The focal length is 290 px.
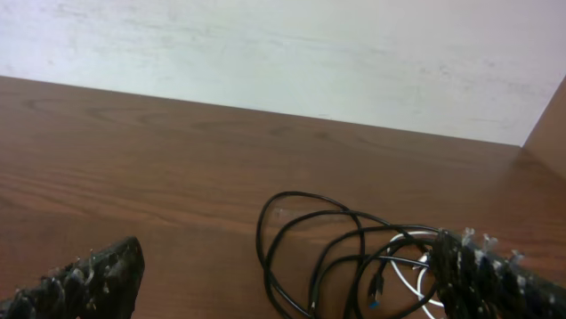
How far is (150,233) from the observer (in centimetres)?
30.4

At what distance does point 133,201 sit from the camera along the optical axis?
34.0cm

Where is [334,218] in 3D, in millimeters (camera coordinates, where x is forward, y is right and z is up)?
(364, 64, -74)

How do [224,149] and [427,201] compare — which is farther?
[224,149]

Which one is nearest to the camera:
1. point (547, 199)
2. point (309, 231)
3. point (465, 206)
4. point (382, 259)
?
point (382, 259)

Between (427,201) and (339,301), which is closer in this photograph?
(339,301)

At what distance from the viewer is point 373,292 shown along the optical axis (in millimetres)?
276

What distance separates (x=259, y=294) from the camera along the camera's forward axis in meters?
0.264

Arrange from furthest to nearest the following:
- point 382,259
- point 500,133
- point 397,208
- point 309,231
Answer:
point 500,133 > point 397,208 > point 309,231 > point 382,259

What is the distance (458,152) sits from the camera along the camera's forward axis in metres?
0.576

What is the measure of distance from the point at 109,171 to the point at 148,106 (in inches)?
8.55

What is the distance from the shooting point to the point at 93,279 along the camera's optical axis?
0.068m

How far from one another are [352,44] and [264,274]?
0.446 m

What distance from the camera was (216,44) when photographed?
0.543 m

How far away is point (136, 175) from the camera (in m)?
0.382

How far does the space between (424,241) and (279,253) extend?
0.575 ft

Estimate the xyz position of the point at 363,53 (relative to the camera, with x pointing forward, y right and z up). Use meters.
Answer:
(0.549, 0.154, 0.203)

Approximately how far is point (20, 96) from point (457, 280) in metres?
0.708

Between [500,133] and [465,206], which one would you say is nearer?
[465,206]

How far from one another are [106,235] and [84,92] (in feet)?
1.361

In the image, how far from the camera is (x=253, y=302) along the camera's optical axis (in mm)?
256

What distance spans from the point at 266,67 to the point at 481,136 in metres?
0.496

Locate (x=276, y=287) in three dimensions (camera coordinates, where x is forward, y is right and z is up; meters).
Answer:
(0.269, -0.006, -0.119)
